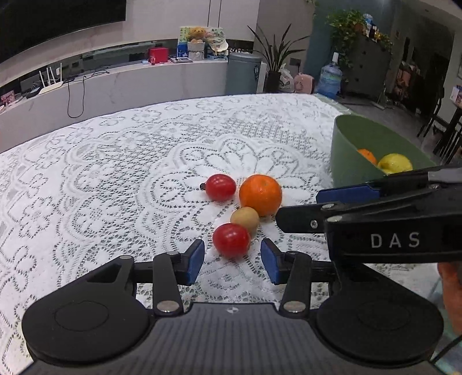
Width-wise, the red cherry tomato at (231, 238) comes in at 3 cm.
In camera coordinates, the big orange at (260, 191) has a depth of 21 cm.
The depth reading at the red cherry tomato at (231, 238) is 17 cm.
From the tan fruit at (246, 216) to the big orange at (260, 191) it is 3 cm.
